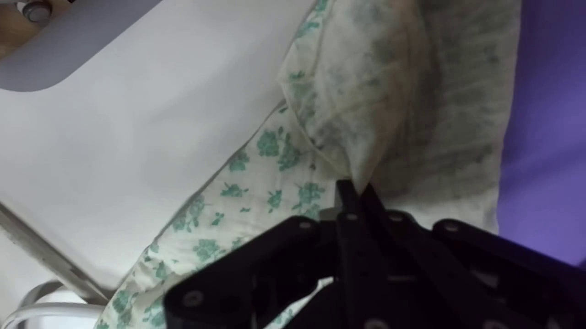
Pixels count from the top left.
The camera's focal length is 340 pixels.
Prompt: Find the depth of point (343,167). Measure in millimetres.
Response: 163mm

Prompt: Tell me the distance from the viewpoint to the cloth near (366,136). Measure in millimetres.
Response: 156mm

